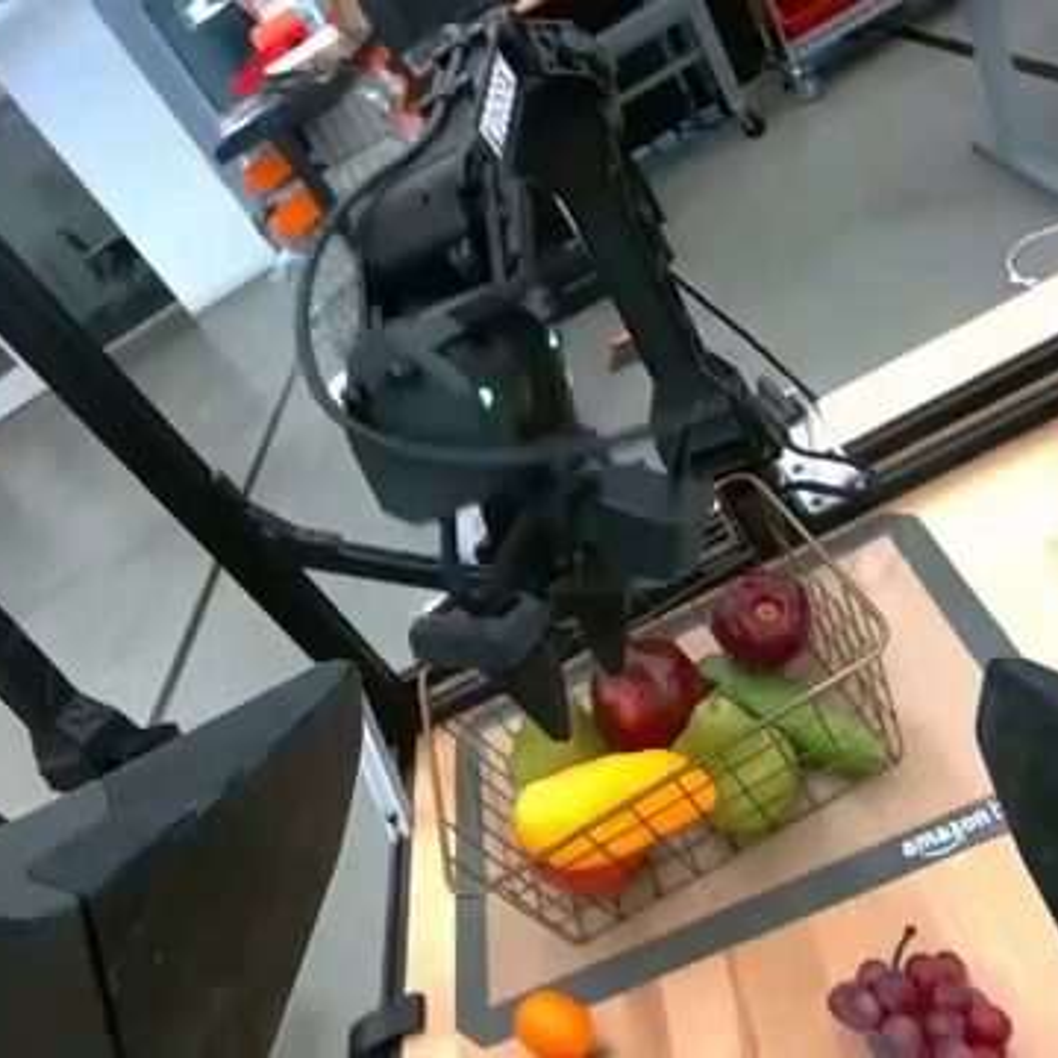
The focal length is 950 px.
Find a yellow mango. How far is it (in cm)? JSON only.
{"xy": [562, 803], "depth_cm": 53.1}
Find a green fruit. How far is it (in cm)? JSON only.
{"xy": [839, 745], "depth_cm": 58.1}
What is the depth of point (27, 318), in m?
0.606
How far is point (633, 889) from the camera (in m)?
0.610
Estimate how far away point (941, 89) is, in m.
3.466
